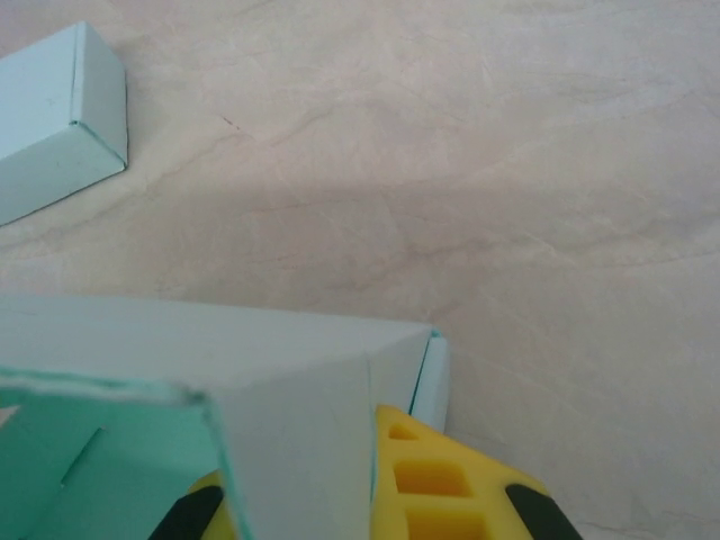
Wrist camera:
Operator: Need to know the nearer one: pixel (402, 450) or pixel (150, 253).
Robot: Pixel (402, 450)
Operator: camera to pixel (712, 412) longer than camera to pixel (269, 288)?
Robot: No
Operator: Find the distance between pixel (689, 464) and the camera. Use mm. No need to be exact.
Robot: 149 mm
